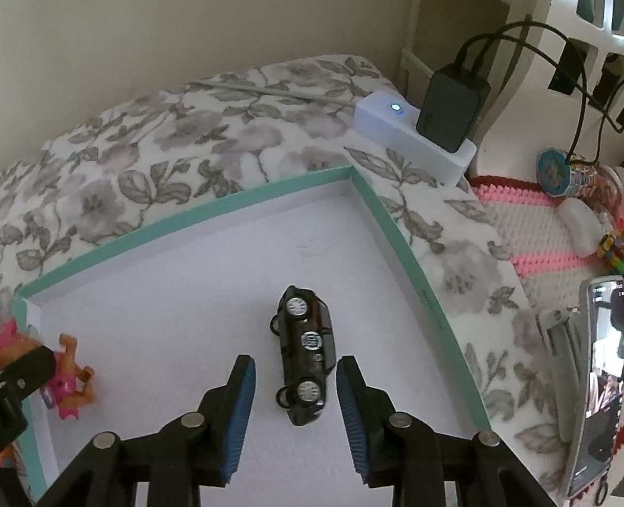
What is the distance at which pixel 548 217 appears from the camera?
259 millimetres

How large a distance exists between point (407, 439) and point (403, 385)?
10.6 centimetres

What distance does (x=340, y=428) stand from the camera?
0.150m

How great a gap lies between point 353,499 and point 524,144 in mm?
349

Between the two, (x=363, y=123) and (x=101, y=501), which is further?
(x=363, y=123)

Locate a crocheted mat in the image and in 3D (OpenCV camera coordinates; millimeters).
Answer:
(527, 229), at (217, -30, 246)

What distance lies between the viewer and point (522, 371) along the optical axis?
16.7 centimetres

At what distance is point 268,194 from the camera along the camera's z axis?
0.672 feet

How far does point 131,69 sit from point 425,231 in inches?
17.17

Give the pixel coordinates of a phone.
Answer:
(600,380)

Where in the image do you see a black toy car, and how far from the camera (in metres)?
(305,356), 0.141 metres

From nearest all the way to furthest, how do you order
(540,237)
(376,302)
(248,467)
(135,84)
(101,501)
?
(101,501) < (248,467) < (376,302) < (540,237) < (135,84)

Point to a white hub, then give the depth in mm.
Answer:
(415, 136), 239 mm

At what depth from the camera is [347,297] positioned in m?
0.191

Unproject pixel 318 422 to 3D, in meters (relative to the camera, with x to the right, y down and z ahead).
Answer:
(0.005, 0.095, 0.151)

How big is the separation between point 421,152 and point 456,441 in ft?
0.768

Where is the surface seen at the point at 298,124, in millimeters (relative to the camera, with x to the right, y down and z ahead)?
(-12, -128, 279)

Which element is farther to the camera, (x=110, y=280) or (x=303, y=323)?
(x=110, y=280)

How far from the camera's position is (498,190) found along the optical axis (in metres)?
0.259

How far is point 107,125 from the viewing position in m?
0.301

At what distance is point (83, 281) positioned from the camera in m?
0.185
